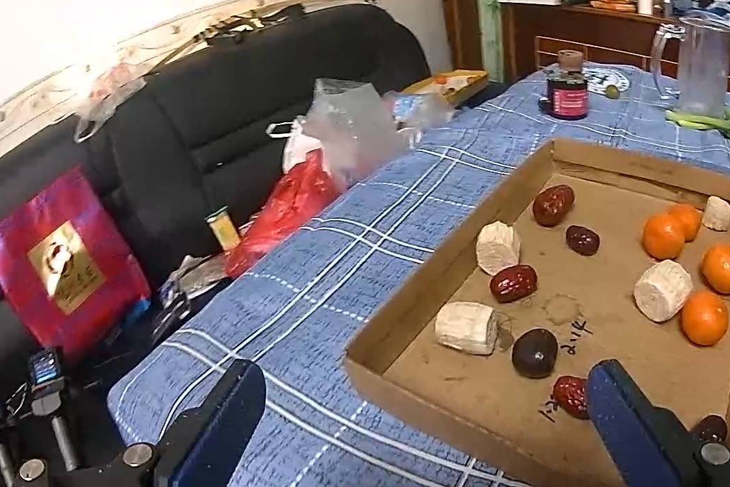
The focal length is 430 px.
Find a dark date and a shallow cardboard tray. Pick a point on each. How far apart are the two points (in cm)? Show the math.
Dark date: at (511, 284), depth ≈ 26.8 cm
Shallow cardboard tray: at (469, 400), depth ≈ 21.9 cm
Gap in the image plane ≈ 6.6 cm
Depth gap = 26.8 - 21.9 = 4.9 cm
Distance = √(gap in the image plane² + depth gap²) = √(6.6² + 4.9²) = 8.2 cm
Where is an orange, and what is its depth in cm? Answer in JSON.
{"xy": [704, 319], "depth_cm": 21.1}
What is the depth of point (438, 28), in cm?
163.3
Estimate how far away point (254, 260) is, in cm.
73.2
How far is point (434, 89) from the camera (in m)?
1.319
